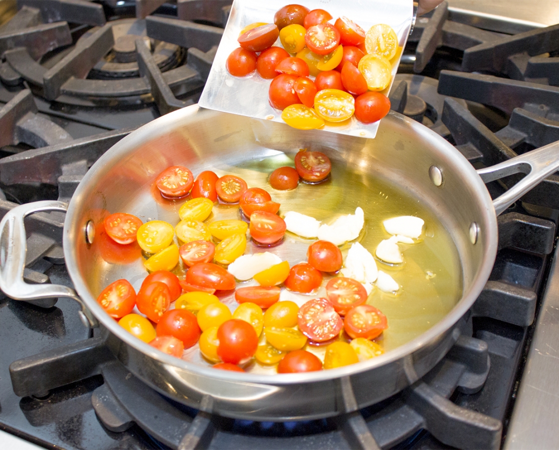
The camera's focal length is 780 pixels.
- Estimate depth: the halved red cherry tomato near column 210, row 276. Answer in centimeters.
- About 46.9 cm from the camera.
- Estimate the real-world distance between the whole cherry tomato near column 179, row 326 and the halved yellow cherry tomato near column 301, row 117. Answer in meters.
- roughly 0.163 m
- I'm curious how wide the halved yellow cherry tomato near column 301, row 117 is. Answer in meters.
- It measures about 0.016 m.
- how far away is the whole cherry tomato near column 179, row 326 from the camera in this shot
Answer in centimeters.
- Looks like 44.2 cm.
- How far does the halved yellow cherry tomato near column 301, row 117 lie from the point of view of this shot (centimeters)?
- Roughly 51.1 cm.
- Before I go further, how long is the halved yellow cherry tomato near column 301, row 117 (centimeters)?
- I'd say 2.9 cm.
